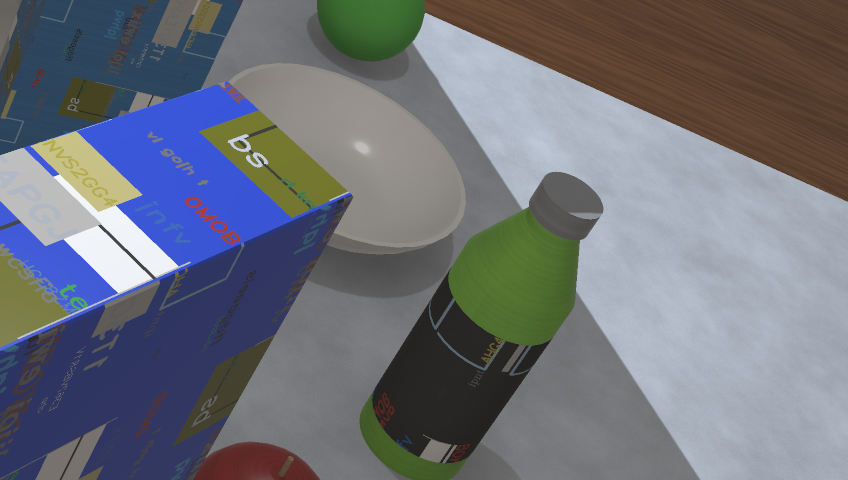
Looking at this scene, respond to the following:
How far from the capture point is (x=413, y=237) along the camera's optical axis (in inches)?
37.16

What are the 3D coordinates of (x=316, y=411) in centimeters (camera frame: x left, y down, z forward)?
(5.1, 8.2, 83.0)

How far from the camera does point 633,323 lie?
3.303ft

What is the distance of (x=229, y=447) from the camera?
71.4 cm

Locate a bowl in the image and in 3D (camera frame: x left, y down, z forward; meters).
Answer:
[364,155], at (0.034, -0.048, 0.994)

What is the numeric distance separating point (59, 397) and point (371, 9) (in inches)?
22.91

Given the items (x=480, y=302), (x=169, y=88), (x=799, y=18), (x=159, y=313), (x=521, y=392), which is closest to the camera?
(x=159, y=313)

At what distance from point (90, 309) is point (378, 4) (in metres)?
0.596

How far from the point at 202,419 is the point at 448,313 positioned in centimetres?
19.9

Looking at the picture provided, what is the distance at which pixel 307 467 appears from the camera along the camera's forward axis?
2.353 ft

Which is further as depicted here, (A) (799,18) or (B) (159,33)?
(A) (799,18)

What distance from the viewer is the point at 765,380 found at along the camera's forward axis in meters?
1.025

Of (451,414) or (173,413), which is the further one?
(451,414)

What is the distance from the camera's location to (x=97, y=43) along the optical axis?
0.791 m

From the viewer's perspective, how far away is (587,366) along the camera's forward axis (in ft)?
3.134

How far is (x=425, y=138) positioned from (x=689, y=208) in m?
0.227

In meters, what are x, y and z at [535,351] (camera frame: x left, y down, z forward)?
(-0.050, 0.050, 0.783)

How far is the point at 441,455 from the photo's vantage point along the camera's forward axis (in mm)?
816
